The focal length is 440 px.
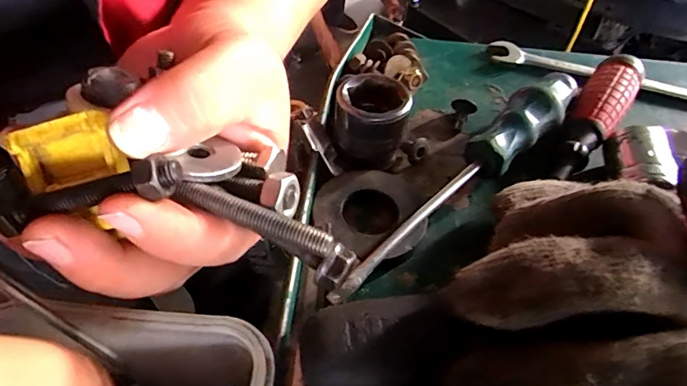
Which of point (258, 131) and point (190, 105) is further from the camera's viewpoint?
point (258, 131)

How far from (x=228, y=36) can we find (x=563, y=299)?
13.5 centimetres

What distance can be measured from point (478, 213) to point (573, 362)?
0.096 meters

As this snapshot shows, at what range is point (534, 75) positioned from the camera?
0.278m

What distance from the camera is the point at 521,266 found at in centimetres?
13.3

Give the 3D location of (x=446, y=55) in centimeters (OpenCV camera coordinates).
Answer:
(6.7, -9.0, 28.8)

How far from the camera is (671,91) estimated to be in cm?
26.9

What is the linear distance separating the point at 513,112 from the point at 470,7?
1557 millimetres

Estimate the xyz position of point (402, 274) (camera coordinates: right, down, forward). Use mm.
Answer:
(25, 34, 183)

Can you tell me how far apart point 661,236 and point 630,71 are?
0.482 feet

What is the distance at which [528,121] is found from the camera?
21.5 centimetres

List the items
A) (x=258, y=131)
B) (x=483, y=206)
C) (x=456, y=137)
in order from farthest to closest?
(x=456, y=137)
(x=483, y=206)
(x=258, y=131)

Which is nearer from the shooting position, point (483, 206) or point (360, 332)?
point (360, 332)

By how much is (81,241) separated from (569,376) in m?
0.139

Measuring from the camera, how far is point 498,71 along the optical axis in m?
0.281

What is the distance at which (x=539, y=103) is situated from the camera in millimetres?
219

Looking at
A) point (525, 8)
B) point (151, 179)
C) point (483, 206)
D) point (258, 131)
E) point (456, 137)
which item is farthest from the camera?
point (525, 8)

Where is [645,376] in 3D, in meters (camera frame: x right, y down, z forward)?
(0.075, 0.046, 0.109)

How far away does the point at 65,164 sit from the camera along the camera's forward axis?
141 mm

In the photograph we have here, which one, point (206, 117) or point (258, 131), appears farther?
point (258, 131)

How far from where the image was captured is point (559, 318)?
123 millimetres

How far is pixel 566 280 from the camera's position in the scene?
12.4 centimetres

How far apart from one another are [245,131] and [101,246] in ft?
0.205
